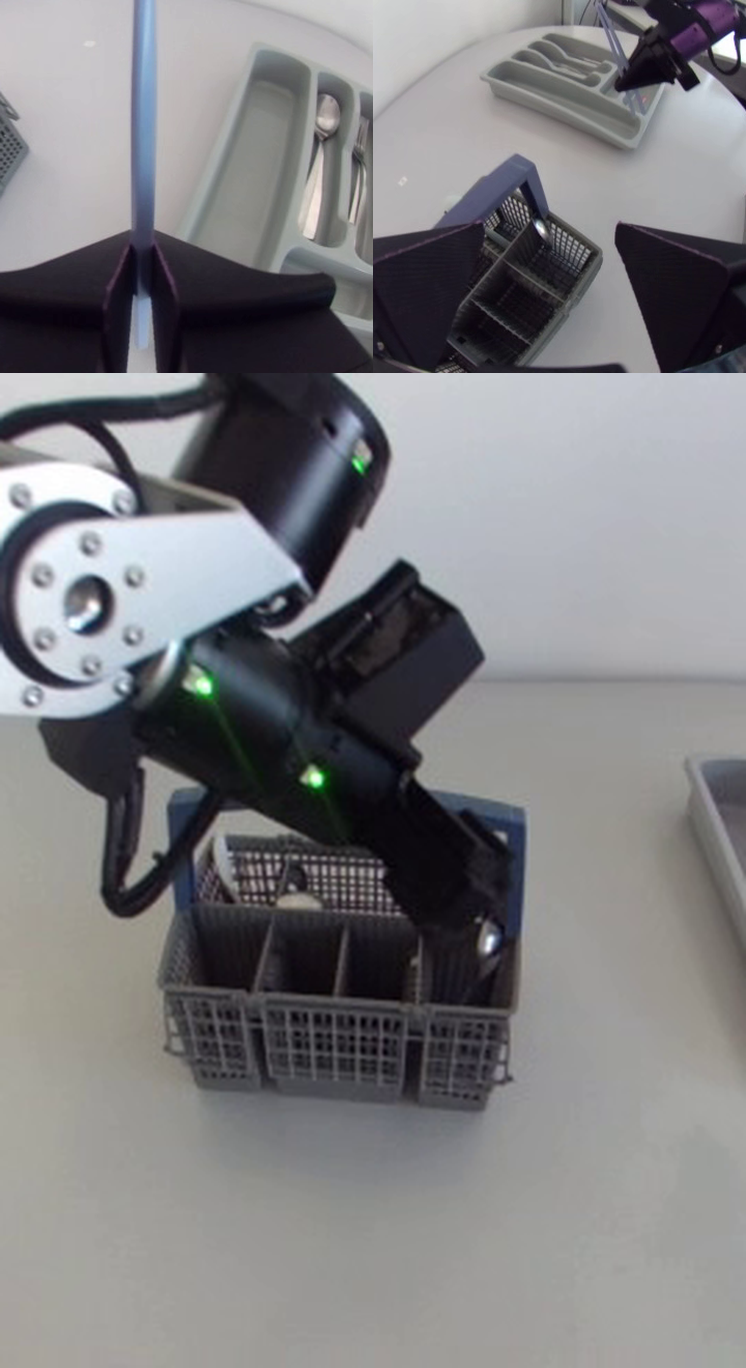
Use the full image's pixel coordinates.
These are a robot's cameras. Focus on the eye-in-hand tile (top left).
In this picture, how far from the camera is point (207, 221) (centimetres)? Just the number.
26.0

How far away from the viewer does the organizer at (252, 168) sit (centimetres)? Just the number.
29.0

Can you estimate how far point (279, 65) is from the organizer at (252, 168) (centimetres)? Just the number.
15.1

